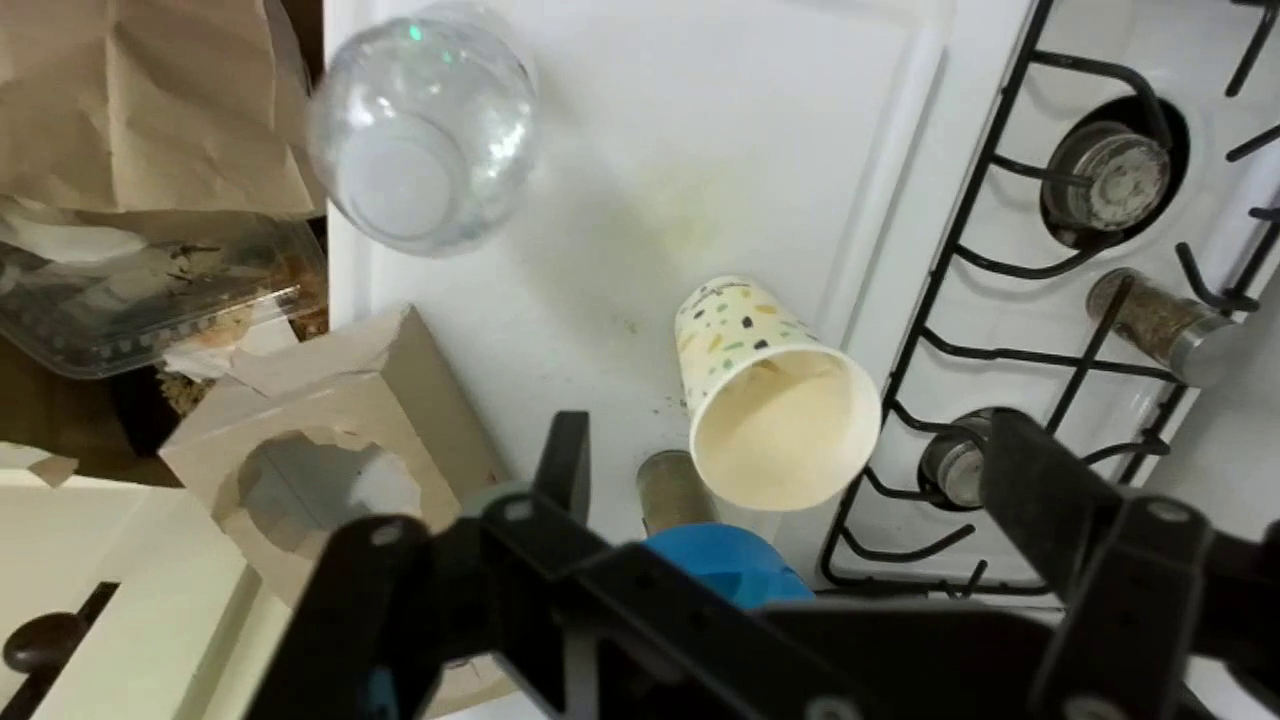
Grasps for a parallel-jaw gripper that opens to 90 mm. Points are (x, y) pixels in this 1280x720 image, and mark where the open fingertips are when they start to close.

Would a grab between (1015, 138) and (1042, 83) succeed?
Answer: No

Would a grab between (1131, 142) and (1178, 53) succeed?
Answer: No

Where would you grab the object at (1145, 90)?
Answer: [[1075, 95], [1109, 40]]

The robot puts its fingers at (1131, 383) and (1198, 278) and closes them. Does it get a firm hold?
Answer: Yes

